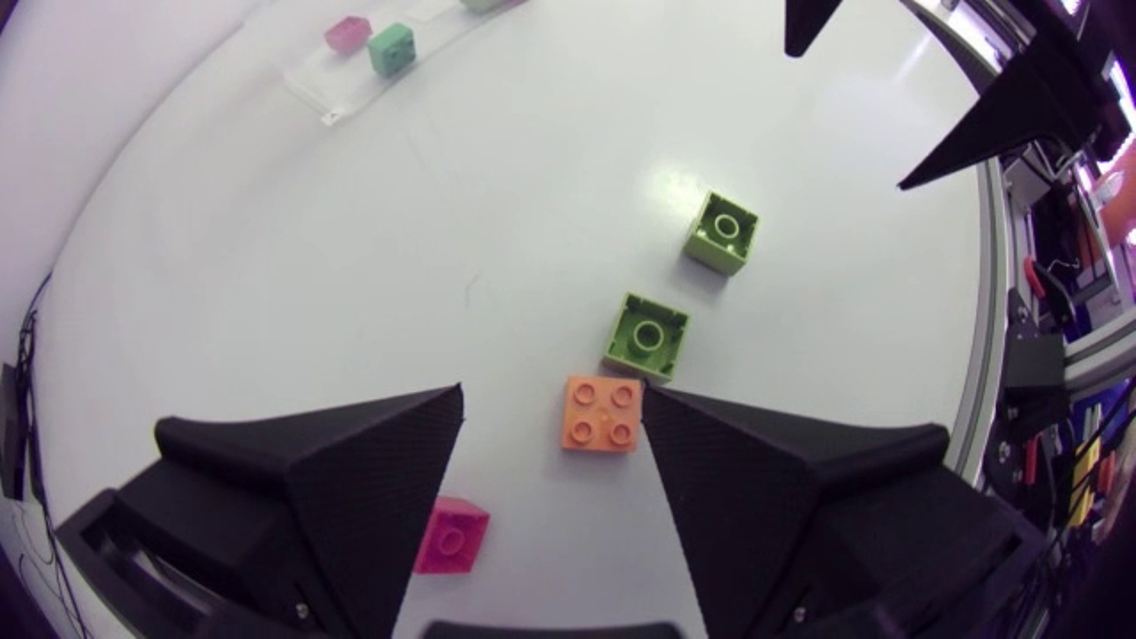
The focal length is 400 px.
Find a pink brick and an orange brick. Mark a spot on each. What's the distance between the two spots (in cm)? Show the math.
Pink brick: pixel (453, 536), depth: about 14.1 cm
Orange brick: pixel (602, 416), depth: about 16.1 cm
Difference in the image plane: about 7.9 cm
Depth difference = 16.1 - 14.1 = 2.0 cm
Straight-line distance = sqrt(difference in the image plane^2 + depth difference^2) = sqrt(7.9^2 + 2.0^2) = 8.1 cm
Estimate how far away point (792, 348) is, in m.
0.19
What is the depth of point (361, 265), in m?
0.21
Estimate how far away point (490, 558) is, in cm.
15.5
